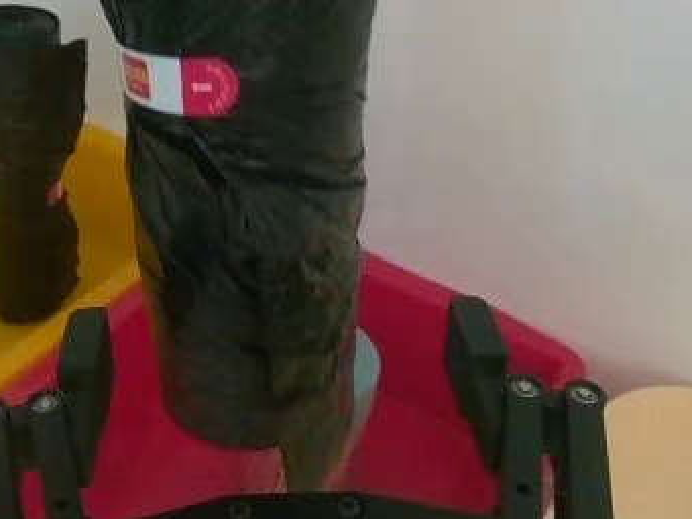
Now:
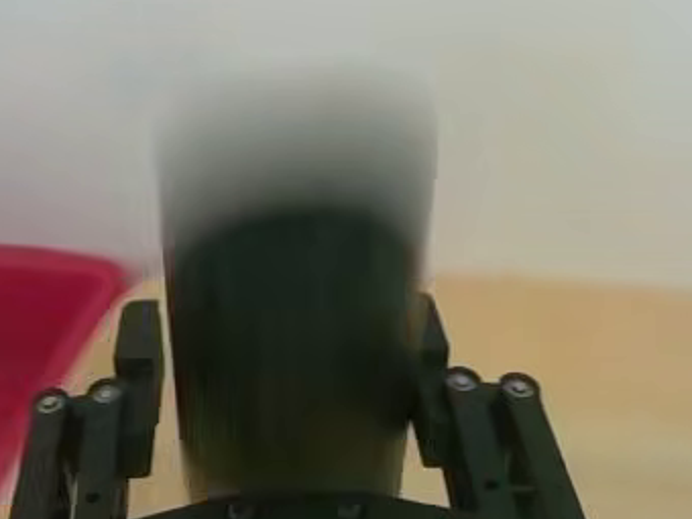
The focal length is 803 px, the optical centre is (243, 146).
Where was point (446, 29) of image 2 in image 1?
out of view
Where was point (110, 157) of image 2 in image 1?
[540, 198]
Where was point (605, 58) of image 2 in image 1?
out of view
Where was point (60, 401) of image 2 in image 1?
on the gripper
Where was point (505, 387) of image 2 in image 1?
on the gripper
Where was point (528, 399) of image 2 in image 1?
on the gripper
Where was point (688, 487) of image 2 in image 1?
out of view
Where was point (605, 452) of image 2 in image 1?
out of view
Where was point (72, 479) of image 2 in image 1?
on the gripper
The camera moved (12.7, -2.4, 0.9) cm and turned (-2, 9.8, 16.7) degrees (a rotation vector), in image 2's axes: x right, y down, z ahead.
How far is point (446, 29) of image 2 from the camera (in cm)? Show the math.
Same point in image 1: out of view, so can't triangulate
Estimated depth ~ 27.8 cm
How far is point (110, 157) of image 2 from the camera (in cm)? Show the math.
Same point in image 1: (540, 198)
Lens distortion: small
With the camera's turn undone = (540, 198) rotated by (2, -9.8, -16.7) degrees = (392, 104)
Parallax in x = 392 - 110 = 282 px
Pixels from centre = 392 - 243 = 149 px
Depth = (focal length * move right - pixels from centre * move ahead) / parallax = (803 * 12.7 - 149 * 0.9) / 282 = (10198.1 - 134.1) / 282 = 10064 / 282 = 35.7 cm
